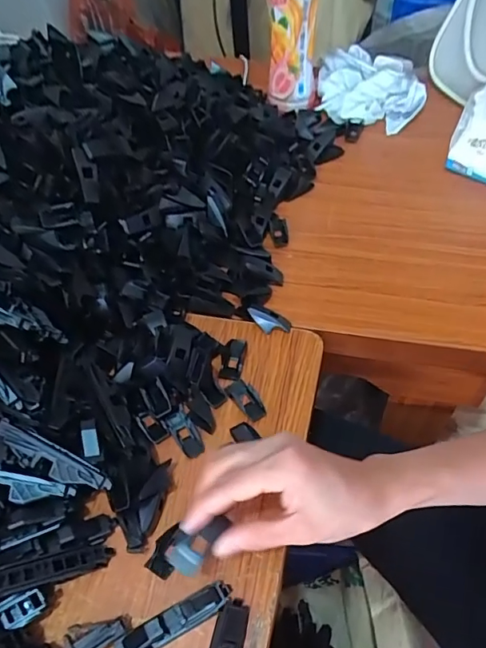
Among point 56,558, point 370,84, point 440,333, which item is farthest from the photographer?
point 370,84

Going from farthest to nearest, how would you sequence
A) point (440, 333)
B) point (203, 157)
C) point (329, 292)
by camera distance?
1. point (203, 157)
2. point (329, 292)
3. point (440, 333)

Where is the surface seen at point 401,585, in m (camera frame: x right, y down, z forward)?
(0.169, 0.277, 0.436)

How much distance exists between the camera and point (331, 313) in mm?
460

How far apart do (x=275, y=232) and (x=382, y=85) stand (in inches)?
10.23

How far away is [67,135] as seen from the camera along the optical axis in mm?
473

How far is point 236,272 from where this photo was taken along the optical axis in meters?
0.488

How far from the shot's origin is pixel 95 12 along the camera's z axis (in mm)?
1640

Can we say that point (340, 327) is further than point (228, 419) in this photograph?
Yes

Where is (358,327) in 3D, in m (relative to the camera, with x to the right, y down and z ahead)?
(0.110, 0.008, 0.445)

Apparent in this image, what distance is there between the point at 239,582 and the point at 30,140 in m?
0.405

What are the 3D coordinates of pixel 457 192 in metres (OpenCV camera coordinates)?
(0.245, -0.138, 0.561)

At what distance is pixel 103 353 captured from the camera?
1.410ft

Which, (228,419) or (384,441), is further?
(384,441)

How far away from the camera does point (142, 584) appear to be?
0.979ft

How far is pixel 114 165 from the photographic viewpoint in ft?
1.609

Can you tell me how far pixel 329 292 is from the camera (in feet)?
1.568

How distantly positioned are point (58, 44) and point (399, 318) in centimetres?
41.5

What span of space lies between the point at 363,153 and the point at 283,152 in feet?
0.351

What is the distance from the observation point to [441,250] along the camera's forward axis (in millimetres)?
506

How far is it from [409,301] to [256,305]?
0.485ft

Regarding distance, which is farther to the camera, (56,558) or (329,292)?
(329,292)

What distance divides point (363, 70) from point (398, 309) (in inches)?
14.70
